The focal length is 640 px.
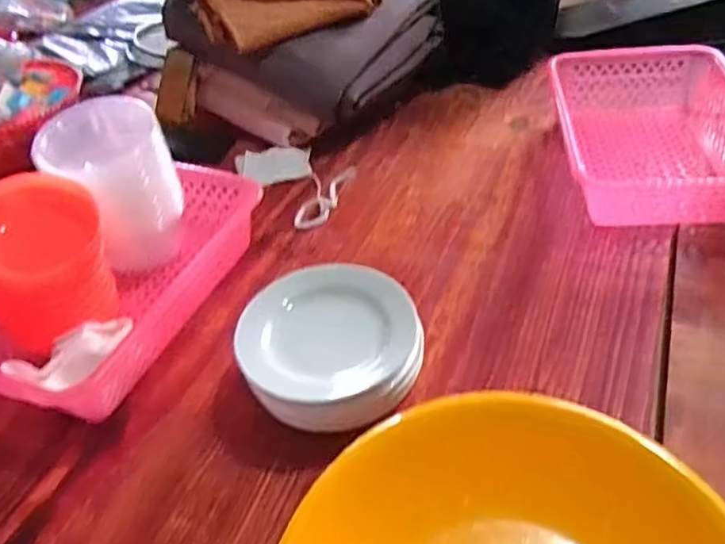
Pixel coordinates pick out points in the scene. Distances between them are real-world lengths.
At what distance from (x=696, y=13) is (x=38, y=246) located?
0.94m

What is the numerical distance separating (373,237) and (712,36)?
0.66 meters

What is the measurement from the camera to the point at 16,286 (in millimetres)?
552

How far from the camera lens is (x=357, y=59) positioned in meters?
0.84

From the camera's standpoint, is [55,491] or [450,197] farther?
[450,197]

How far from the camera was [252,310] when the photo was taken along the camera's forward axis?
0.54m

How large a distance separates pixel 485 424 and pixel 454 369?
0.20m

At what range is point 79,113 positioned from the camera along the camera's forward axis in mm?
636

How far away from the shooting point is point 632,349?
572 millimetres

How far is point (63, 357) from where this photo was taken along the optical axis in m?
0.58

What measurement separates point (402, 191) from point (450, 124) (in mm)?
167

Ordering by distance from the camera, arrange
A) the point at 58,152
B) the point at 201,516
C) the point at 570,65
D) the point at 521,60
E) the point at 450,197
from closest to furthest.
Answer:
the point at 201,516, the point at 58,152, the point at 450,197, the point at 570,65, the point at 521,60

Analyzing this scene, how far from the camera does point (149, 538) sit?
1.604 feet

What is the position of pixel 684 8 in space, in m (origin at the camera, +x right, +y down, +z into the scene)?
(0.481, -0.395, 0.939)

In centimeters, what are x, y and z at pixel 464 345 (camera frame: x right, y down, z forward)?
(9.4, 6.7, 59.1)

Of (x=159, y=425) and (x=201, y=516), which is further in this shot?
(x=159, y=425)

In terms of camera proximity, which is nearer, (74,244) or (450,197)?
(74,244)

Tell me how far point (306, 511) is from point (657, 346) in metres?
0.38

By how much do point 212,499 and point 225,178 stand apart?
13.59 inches

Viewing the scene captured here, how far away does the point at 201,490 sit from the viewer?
51.4 cm

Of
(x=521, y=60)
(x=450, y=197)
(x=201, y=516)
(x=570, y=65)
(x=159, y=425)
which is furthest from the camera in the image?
(x=521, y=60)

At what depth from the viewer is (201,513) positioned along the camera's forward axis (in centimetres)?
49.9

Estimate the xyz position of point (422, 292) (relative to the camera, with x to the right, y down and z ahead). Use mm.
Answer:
(61, 20, 650)
